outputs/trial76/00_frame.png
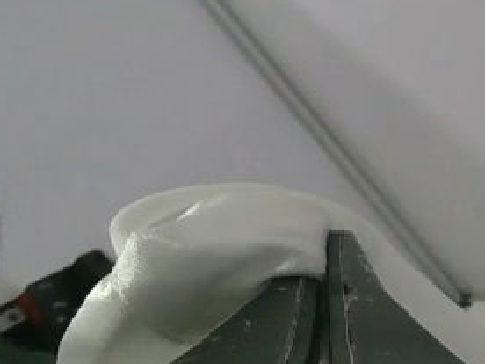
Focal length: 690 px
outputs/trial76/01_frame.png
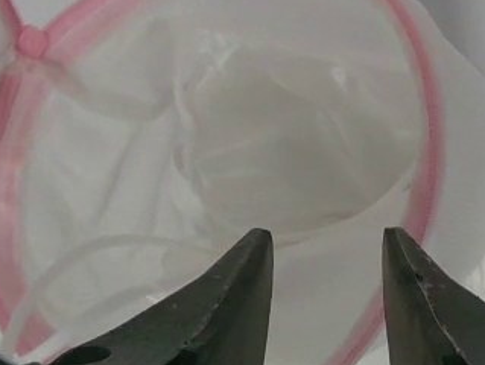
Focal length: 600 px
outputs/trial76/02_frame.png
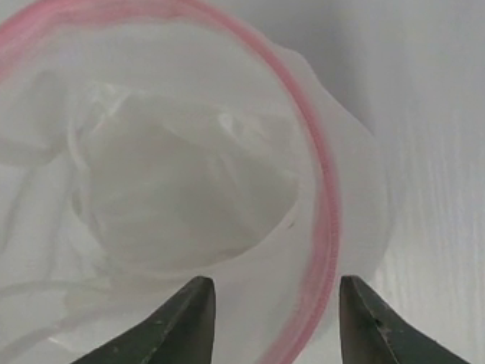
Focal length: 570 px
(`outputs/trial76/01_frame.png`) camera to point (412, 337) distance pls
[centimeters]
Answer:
about 9 centimeters
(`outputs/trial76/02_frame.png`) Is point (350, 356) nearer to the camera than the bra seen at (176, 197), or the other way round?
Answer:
point (350, 356)
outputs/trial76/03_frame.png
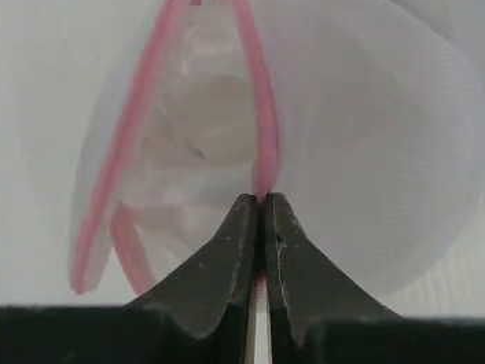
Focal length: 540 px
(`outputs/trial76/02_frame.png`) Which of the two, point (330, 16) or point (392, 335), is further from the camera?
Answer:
point (330, 16)
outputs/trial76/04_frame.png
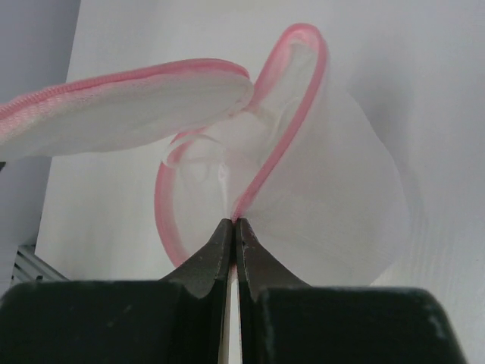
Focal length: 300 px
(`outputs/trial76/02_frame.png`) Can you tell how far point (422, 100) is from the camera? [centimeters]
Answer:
about 27 centimeters
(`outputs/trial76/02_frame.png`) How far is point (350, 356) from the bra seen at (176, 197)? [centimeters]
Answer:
about 16 centimeters
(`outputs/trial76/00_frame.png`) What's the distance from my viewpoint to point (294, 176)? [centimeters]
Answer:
about 101 centimeters
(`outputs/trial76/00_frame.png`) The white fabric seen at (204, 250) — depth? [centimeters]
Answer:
about 13 centimeters
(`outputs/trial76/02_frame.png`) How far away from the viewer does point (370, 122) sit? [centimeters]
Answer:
about 28 centimeters
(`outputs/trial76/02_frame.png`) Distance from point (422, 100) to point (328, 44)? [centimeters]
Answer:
about 5 centimeters
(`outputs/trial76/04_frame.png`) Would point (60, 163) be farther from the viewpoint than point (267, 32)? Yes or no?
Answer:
yes
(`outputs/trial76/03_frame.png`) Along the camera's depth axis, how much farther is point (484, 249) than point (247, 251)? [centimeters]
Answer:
about 16 centimeters
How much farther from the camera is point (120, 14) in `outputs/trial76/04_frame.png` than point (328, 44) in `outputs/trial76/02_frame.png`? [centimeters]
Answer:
25 centimeters
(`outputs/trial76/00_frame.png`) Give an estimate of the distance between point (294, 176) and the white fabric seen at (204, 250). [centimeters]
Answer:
about 89 centimeters
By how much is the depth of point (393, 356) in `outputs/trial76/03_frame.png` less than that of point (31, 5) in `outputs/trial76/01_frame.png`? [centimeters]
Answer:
36 centimeters
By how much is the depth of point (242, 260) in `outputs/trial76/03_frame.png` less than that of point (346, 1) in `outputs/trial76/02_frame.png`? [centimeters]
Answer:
18 centimeters
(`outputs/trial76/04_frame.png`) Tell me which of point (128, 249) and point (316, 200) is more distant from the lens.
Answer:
point (128, 249)
